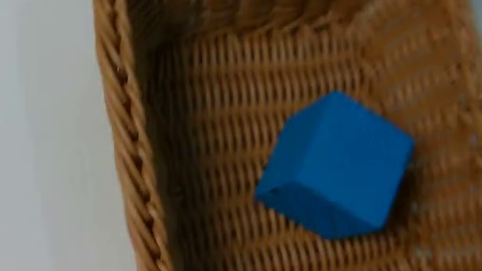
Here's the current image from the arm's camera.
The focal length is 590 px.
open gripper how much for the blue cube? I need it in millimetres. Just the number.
72

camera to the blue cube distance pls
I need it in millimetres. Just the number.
281

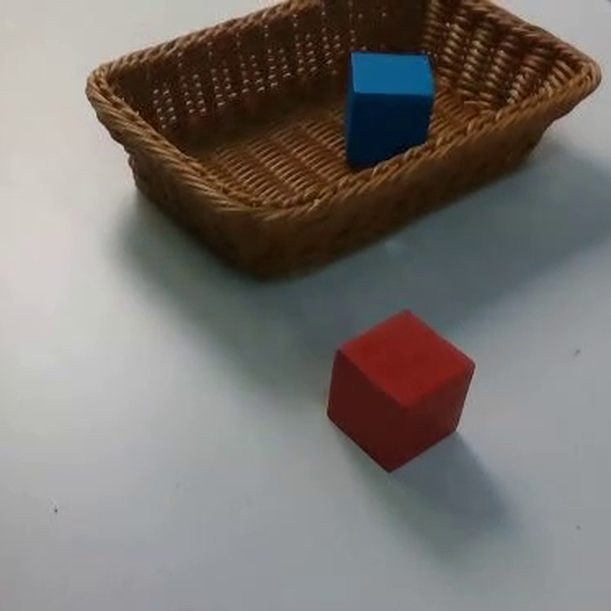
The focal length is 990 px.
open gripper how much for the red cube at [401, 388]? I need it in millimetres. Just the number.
72

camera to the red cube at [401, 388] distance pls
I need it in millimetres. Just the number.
466

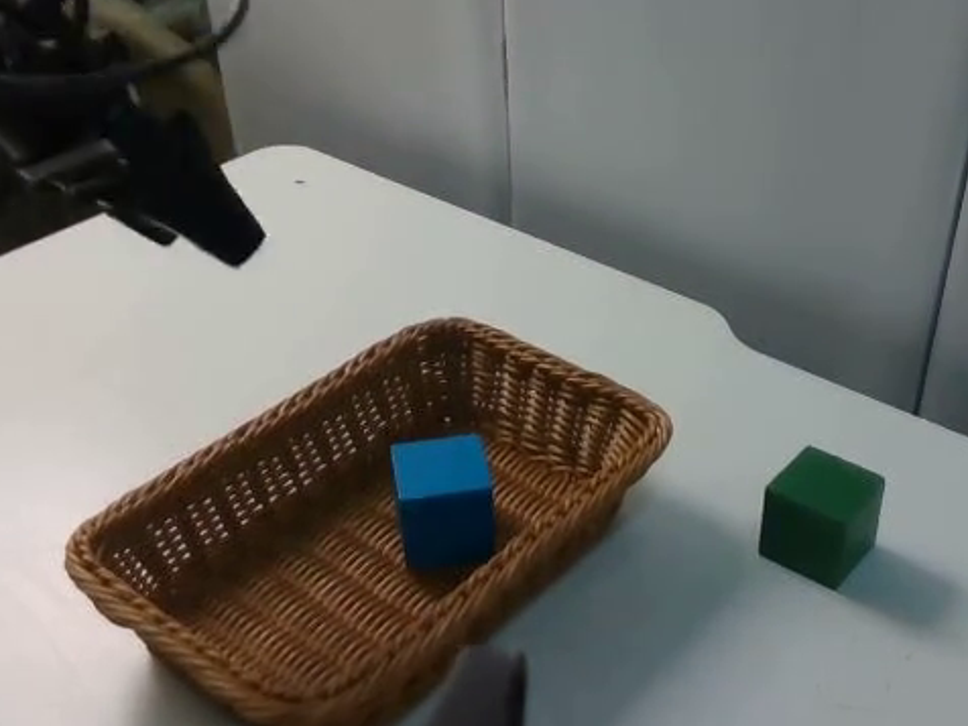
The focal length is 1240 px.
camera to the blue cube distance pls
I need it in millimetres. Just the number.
658

